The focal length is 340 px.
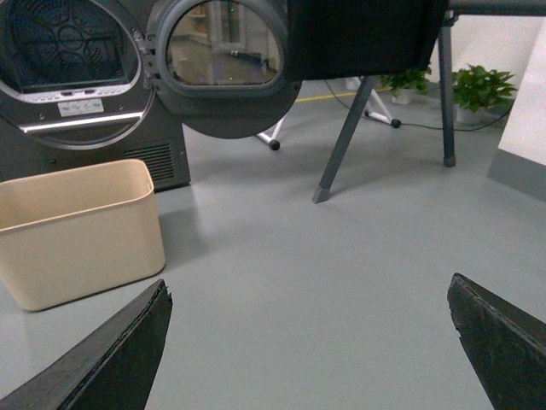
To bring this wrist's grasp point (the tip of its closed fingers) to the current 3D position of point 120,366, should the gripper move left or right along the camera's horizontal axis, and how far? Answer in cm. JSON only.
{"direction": "left", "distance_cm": 4.1}

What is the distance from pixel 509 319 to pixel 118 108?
1156 mm

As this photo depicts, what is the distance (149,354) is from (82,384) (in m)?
0.025

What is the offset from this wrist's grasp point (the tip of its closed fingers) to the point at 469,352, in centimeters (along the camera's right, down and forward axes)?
(4.4, 1.6, -1.1)

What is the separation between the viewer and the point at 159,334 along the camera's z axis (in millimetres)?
92

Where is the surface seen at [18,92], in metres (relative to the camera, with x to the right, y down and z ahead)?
(-0.733, -0.335, 0.967)

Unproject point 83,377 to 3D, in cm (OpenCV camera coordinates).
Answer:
(-3.6, 3.2, 6.3)

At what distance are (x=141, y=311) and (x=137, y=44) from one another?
3.398ft

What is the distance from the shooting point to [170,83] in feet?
3.218

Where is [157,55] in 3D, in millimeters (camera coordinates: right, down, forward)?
(-324, -429, 944)

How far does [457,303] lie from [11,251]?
841 mm

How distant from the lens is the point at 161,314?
0.306 ft

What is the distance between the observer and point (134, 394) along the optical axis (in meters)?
0.081

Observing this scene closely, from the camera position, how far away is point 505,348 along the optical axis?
3.06 inches

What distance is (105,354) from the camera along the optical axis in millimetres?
69

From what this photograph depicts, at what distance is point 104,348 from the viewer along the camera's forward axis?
0.235ft

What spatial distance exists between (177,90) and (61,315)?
0.664 metres

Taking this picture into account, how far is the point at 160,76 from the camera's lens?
977mm

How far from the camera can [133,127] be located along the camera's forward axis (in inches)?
42.29

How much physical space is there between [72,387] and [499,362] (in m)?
0.092
